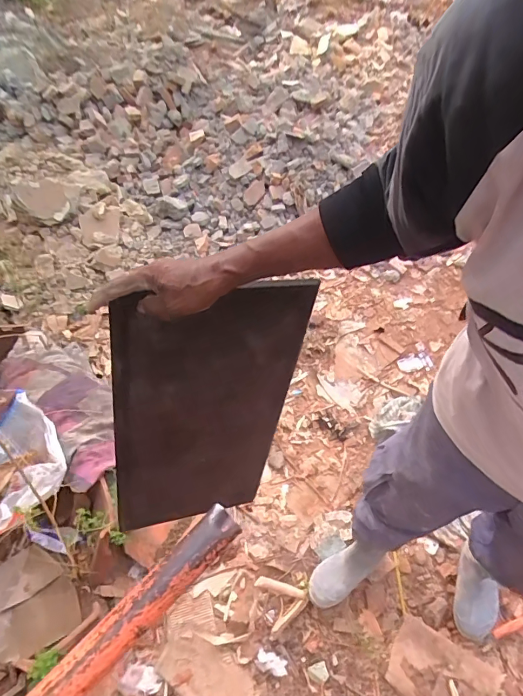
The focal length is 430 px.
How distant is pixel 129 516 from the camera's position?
80.7 centimetres

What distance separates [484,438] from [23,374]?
4.199 ft

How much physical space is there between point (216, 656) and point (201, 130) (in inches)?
92.00

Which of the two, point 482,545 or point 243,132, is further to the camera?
point 243,132

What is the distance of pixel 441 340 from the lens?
167.8 cm

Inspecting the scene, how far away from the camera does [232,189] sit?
214.8 cm

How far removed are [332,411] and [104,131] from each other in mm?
2099

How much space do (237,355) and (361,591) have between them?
2.816 feet

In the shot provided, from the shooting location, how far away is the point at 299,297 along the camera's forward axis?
62.8 centimetres

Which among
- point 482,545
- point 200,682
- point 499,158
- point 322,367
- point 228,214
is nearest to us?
point 499,158

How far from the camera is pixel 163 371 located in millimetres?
618

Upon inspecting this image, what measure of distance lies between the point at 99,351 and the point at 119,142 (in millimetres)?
1398

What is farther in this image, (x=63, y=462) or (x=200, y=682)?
(x=63, y=462)

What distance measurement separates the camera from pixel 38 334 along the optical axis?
145.5cm

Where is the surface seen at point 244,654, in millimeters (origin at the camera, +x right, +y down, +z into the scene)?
(-41, 744, 1051)

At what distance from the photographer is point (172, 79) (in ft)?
7.971

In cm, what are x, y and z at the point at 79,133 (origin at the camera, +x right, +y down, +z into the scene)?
(-104.8, -123.5, 248.9)

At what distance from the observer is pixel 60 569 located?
1.138m

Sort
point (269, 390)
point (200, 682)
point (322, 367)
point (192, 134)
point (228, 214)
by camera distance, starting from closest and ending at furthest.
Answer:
1. point (269, 390)
2. point (200, 682)
3. point (322, 367)
4. point (228, 214)
5. point (192, 134)

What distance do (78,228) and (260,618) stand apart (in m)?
1.766

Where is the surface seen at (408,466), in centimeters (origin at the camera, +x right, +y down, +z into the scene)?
(24.2, 19.5, 71.2)

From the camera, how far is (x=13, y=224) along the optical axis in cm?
209.4

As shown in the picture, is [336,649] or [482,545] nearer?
[482,545]
